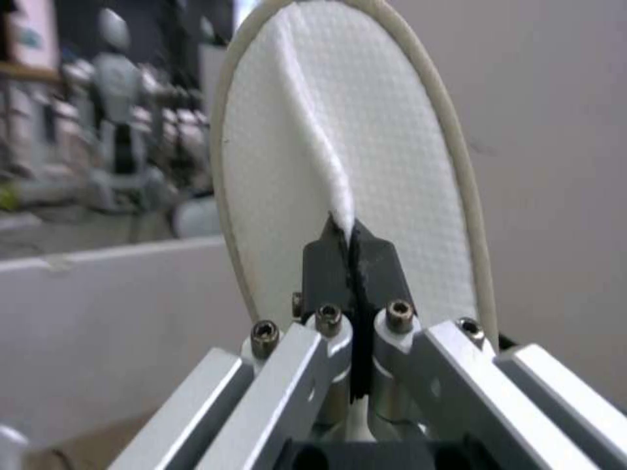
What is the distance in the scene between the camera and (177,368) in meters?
0.967

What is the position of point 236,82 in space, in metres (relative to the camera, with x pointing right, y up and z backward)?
(-0.041, 0.059, -0.164)

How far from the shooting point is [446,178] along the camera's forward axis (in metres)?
0.146

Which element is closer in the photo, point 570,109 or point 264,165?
point 264,165

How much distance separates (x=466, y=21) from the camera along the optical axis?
1.468 m

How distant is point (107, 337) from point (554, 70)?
5.370ft

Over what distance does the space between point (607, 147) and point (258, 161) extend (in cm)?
137.1

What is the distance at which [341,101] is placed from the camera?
0.151 metres

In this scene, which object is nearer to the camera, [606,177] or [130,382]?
[130,382]

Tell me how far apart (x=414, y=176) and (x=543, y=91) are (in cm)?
140.9

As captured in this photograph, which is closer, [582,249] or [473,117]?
[582,249]

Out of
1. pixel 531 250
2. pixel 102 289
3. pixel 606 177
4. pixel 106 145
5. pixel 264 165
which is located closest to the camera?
pixel 264 165

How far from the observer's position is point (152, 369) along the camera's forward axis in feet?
3.056

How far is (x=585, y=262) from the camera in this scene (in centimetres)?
113.7

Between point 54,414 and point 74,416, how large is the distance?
0.045 metres

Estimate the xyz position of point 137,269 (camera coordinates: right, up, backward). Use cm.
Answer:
(-48.1, -7.1, -85.6)

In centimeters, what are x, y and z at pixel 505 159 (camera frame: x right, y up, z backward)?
(81.7, 24.1, -135.5)

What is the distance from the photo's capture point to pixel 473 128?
147.0 centimetres

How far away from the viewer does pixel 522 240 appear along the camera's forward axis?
131.2cm

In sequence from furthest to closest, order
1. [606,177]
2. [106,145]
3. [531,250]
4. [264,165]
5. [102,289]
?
[106,145] > [531,250] > [606,177] > [102,289] > [264,165]

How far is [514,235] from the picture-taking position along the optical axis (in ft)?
4.400

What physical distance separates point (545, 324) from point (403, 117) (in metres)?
1.450

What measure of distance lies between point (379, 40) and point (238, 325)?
3.225ft
